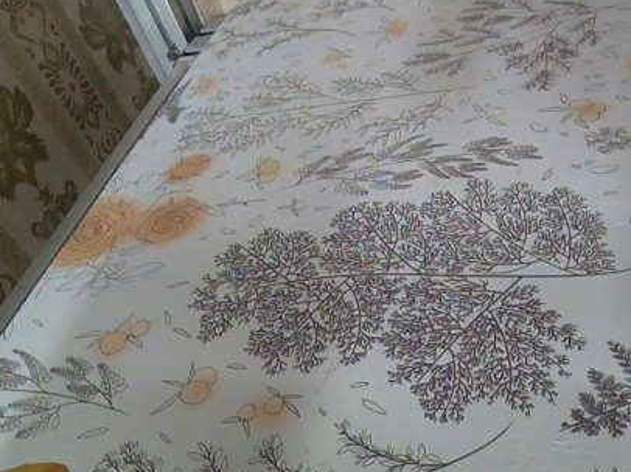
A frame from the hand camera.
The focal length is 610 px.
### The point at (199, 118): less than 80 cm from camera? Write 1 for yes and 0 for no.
1

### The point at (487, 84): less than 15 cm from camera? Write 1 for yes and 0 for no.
0

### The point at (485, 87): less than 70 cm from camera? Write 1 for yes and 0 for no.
1

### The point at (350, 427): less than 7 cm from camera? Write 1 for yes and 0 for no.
0

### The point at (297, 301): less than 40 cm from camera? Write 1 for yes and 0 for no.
1

